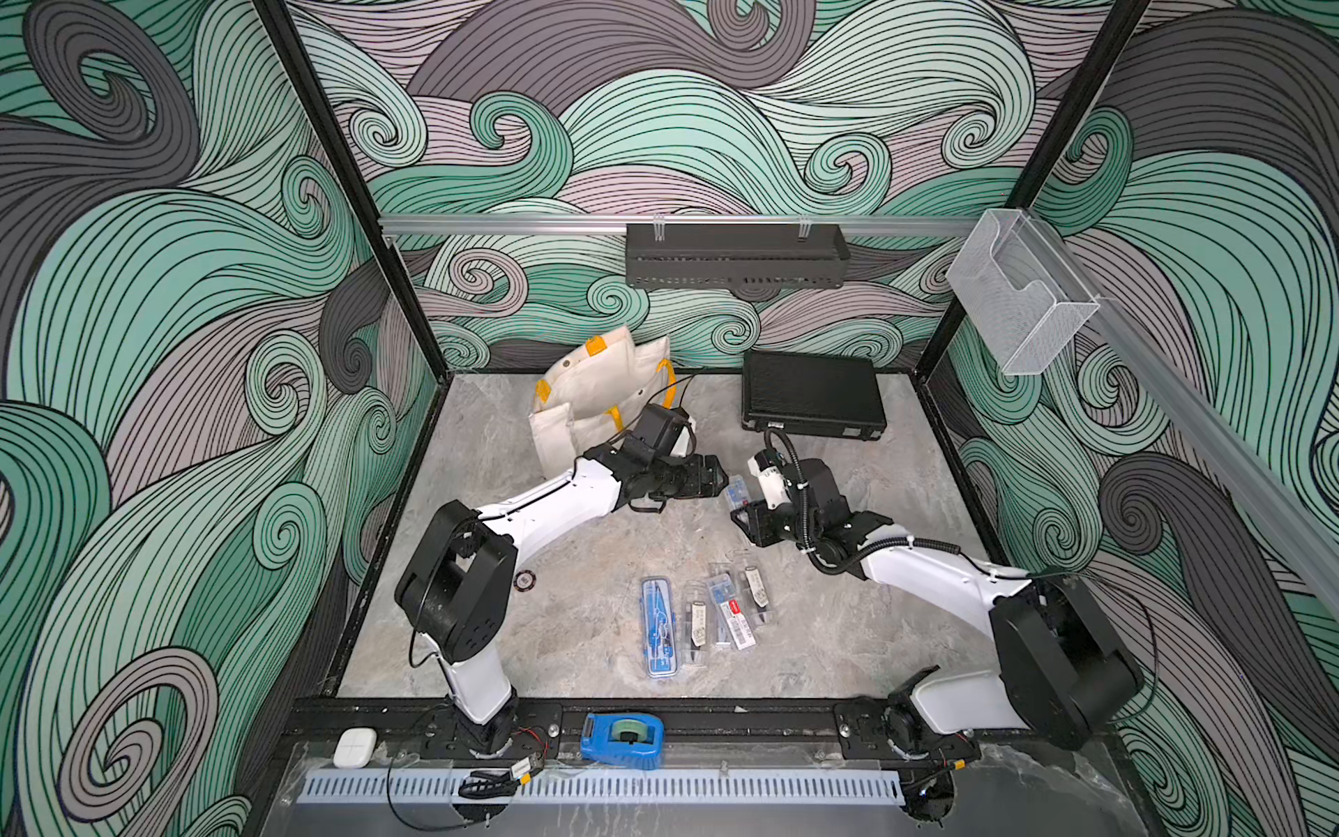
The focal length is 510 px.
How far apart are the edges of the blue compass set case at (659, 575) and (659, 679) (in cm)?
16.2
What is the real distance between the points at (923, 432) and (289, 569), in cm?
122.2
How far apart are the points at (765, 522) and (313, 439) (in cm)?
74.2
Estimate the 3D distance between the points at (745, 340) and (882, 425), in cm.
36.8
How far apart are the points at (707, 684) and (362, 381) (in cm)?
82.0
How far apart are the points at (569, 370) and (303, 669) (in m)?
0.65
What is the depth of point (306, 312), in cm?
81.0
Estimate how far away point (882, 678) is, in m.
0.80
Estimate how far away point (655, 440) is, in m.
0.69
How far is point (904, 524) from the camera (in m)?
0.97
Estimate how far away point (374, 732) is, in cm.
73.7
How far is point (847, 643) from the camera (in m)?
0.83
